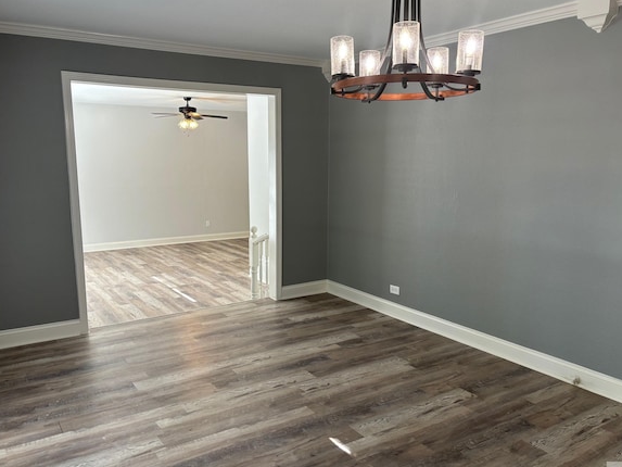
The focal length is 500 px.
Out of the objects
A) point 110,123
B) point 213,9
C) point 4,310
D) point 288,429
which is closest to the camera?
point 288,429

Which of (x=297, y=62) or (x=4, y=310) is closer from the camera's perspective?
(x=4, y=310)

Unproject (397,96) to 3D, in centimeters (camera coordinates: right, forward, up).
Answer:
(44, 256, 70)

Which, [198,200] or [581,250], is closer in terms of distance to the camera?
[581,250]

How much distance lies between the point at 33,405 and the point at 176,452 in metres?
1.20

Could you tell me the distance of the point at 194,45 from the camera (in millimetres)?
4606

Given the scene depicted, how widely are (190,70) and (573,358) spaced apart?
13.3 ft

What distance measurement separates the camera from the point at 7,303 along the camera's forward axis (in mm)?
4127

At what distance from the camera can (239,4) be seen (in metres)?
3.35

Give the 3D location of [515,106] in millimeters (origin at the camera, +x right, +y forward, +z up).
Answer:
(1541, 3786, 955)

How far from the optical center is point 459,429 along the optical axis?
294 cm

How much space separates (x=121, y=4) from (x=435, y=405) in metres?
3.38

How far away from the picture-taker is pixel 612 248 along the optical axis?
10.8 ft

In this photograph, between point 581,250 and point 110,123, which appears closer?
point 581,250

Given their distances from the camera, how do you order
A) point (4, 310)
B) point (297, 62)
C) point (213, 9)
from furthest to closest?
1. point (297, 62)
2. point (4, 310)
3. point (213, 9)

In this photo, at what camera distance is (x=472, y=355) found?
13.3 feet

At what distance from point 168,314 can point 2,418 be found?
2207 mm

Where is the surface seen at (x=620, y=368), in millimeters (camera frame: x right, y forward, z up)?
(2050, 3303, -897)

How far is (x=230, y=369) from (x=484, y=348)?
210 cm

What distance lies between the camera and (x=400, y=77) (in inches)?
80.2

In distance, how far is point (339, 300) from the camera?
5.62 m

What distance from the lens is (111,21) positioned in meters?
3.76

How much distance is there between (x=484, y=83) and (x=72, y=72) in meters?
3.40
